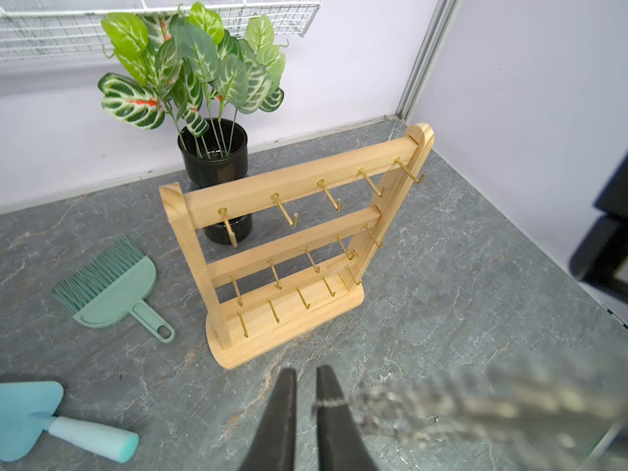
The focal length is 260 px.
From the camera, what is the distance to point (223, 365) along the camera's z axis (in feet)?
1.177

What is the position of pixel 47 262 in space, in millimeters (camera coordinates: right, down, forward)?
(-433, 41, 407)

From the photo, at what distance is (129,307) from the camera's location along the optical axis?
382mm

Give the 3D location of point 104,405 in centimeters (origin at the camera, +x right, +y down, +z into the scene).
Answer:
(-26.2, 19.9, 32.0)

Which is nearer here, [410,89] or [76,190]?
[76,190]

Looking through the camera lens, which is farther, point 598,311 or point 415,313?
point 598,311

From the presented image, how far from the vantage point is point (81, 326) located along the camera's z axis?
364 millimetres

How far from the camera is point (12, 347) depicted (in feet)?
1.103

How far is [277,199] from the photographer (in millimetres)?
201

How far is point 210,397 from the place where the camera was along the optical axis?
0.343 meters

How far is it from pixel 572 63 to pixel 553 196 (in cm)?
23.6

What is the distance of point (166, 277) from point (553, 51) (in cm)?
80.9

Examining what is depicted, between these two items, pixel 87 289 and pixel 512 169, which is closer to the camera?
pixel 87 289

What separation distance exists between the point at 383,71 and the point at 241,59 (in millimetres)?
507

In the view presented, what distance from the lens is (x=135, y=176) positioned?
0.534m

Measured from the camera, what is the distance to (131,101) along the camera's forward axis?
26.3 centimetres

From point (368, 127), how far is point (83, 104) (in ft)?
2.098

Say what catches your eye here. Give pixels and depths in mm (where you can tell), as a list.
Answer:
- jewelry display stand [287, 253]: 277 mm
- necklace [470, 408]
